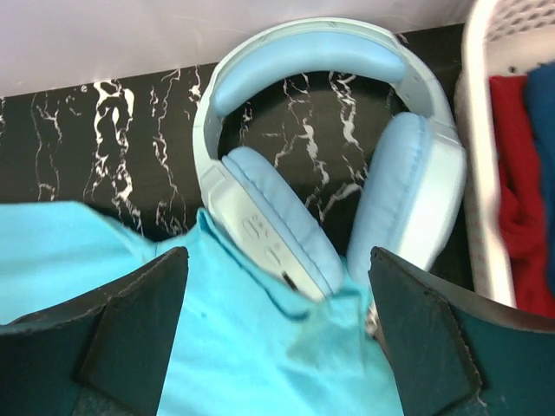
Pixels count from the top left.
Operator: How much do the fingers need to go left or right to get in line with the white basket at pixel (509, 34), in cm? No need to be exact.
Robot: right: 18 cm
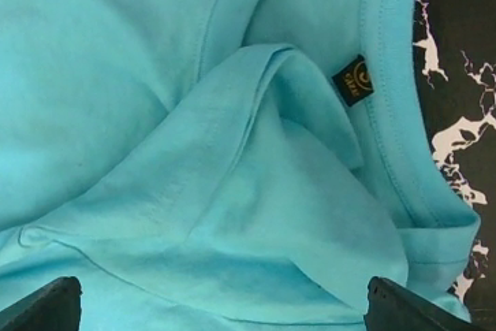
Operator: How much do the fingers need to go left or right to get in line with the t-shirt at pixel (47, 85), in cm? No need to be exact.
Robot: left: 8 cm
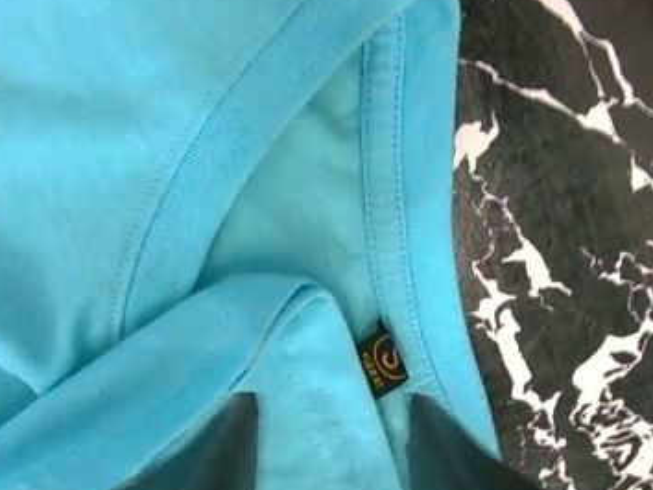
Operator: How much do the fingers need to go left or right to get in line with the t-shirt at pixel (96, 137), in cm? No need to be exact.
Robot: left: 6 cm
